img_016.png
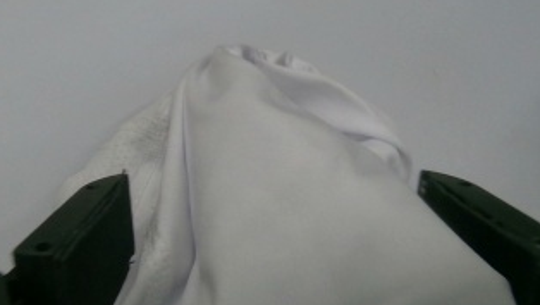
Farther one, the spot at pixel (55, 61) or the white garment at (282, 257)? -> spot at pixel (55, 61)
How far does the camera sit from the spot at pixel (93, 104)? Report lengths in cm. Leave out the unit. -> 18.0
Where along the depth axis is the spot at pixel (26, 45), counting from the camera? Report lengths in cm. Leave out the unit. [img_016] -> 19.7
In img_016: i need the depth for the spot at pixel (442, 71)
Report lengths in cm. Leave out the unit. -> 22.2
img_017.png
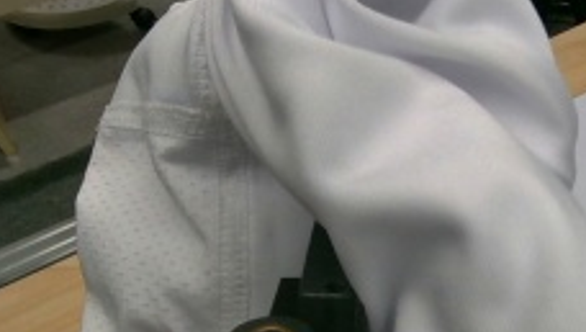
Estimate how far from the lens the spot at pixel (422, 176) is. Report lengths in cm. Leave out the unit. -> 7.5
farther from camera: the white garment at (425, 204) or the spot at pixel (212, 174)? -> spot at pixel (212, 174)
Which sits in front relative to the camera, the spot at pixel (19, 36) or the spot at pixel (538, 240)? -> spot at pixel (538, 240)
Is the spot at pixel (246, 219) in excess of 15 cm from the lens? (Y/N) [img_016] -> N.
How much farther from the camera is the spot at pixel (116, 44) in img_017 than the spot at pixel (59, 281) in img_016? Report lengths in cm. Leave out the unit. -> 165.9
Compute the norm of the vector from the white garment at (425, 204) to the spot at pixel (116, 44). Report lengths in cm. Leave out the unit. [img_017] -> 176.0
